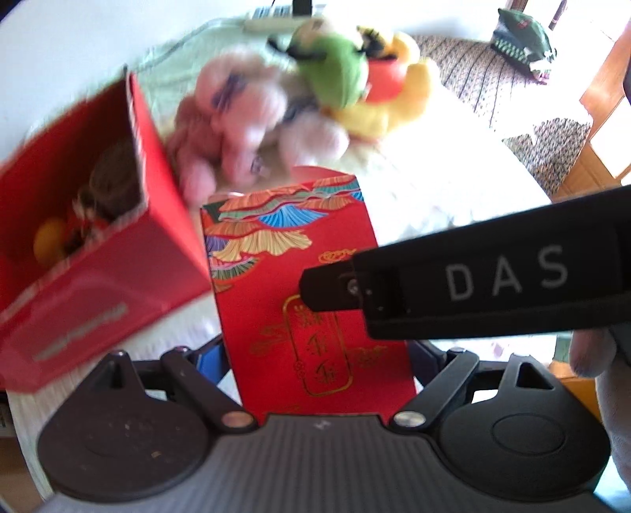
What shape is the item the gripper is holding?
It is a flat rectangle.
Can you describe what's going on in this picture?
A black gripper holds a red envelope with gold writing and colourful fan patterns above a table, with an open red box on the left and several plush toys behind.
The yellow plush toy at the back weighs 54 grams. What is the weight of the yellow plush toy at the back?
The yellow plush toy weighs 54 grams.
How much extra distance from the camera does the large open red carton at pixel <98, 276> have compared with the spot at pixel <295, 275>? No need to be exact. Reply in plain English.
From the viewpoint, the large open red carton at pixel <98, 276> is farther than the spot at pixel <295, 275> by approximately 3 cm.
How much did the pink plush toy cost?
I can't tell the price of the pink plush toy from the photo.
